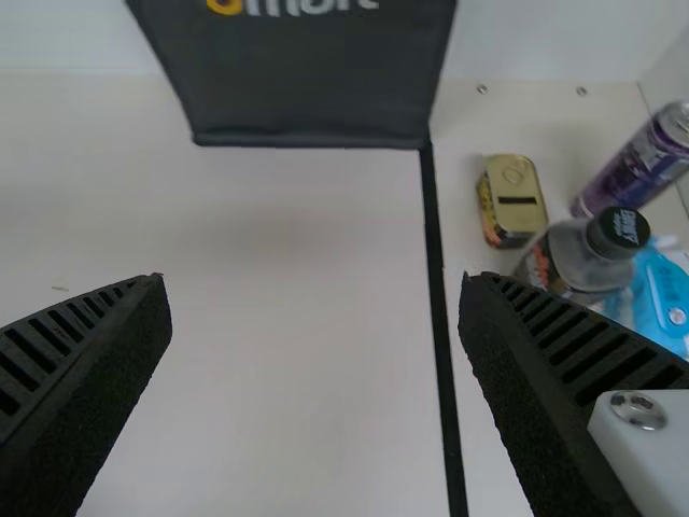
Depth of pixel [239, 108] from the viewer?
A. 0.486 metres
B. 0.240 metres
A
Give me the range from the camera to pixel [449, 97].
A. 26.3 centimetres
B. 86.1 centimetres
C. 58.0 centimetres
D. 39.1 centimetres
C
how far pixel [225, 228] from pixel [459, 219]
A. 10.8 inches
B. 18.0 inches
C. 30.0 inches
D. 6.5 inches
A
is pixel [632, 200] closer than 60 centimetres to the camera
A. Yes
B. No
A
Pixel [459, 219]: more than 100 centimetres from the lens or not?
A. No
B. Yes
A
